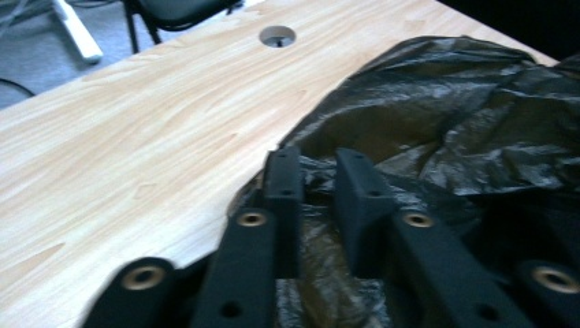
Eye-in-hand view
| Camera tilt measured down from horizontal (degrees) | 57° |
